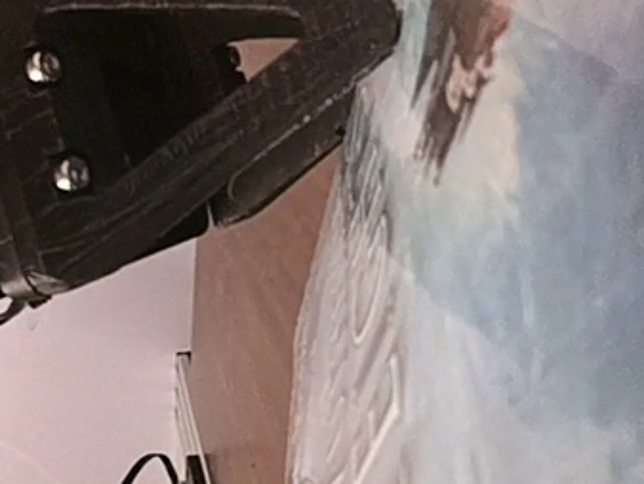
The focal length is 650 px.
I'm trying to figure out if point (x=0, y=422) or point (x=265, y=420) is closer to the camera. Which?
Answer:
Point (x=265, y=420).
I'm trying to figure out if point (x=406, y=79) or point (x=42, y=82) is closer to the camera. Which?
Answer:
Point (x=42, y=82).
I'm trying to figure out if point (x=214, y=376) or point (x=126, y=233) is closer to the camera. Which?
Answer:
Point (x=126, y=233).
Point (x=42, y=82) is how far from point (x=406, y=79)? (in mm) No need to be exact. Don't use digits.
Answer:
Seventy-nine millimetres.
